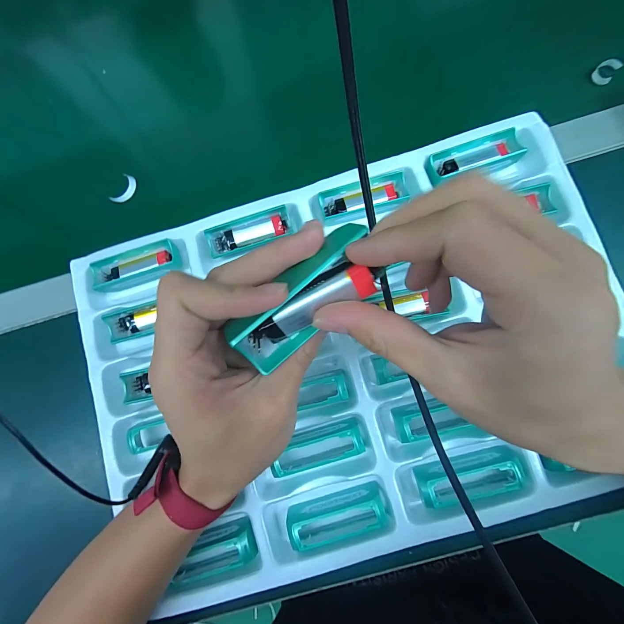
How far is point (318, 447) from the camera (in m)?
0.253
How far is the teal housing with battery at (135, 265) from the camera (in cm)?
29.7
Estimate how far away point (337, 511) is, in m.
0.242
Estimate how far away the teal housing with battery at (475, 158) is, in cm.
28.4
